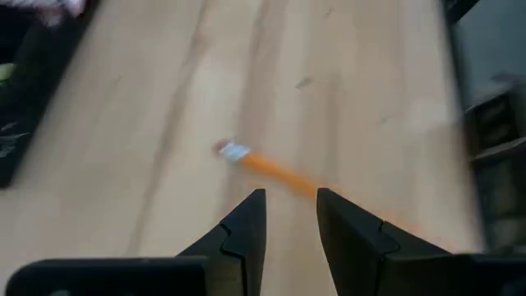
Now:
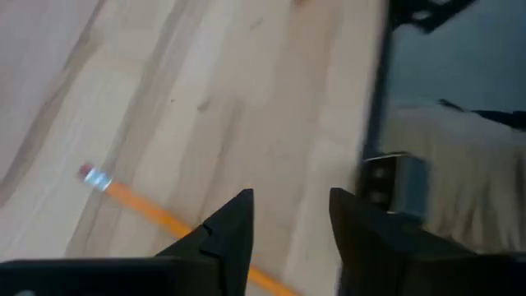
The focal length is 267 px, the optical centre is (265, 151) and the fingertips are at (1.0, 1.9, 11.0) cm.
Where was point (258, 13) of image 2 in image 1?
[328, 6]
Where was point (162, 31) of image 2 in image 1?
[254, 27]
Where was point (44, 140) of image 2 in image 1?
[180, 123]
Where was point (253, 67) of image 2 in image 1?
[337, 49]
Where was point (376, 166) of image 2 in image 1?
[484, 109]
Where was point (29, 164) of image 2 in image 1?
[172, 145]
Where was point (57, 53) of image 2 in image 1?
[177, 53]
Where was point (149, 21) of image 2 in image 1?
[242, 19]
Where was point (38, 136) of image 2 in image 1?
[174, 119]
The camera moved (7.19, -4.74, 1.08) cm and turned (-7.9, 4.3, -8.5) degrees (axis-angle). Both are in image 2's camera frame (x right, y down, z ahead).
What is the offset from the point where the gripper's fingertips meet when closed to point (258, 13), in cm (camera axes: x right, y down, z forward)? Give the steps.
In image 1: (328, 6)
Lens distortion: small
Corrected for the turn = (328, 6) rotated by (7.9, -4.3, 8.5) degrees = (337, -32)
Parallax in x = 337 - 258 = 79 px
Pixels from centre = 337 - 265 = 72 px
Depth = (focal length * move right - pixels from centre * move ahead) / parallax = (267 * 7.19 - 72 * 1.08) / 79 = (1919.73 - 77.76) / 79 = 1841.97 / 79 = 23.3 cm
Right of the camera = (x - centre x) * depth / focal length = (258 - 265) * 23.3 / 267 = -0.6 cm
Down from the camera = (y - centre y) * depth / focal length = (13 - 151) * 23.3 / 267 = -12.0 cm
From the fingertips = (right, down, depth) - fingertips = (-0.6, -12.0, 23.3) - (1.0, 1.9, 11.0) = (-1.6, -13.9, 12.3) cm
Between the fingers? no
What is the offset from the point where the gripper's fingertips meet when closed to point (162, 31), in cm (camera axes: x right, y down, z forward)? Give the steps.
In image 1: (254, 27)
Lens distortion: small
Corrected for the turn = (254, 27) rotated by (7.9, -4.3, 8.5) degrees = (255, -23)
Parallax in x = 255 - 162 = 93 px
Pixels from centre = 255 - 265 = -10 px
Depth = (focal length * move right - pixels from centre * move ahead) / parallax = (267 * 7.19 - (-10) * 1.08) / 93 = (1919.73 - (-10.8)) / 93 = 1930.53 / 93 = 20.8 cm
Right of the camera = (x - centre x) * depth / focal length = (162 - 265) * 20.8 / 267 = -8.0 cm
Down from the camera = (y - centre y) * depth / focal length = (31 - 151) * 20.8 / 267 = -9.3 cm
From the fingertips = (right, down, depth) - fingertips = (-8.0, -9.3, 20.8) - (1.0, 1.9, 11.0) = (-9.0, -11.2, 9.8) cm
Between the fingers? no
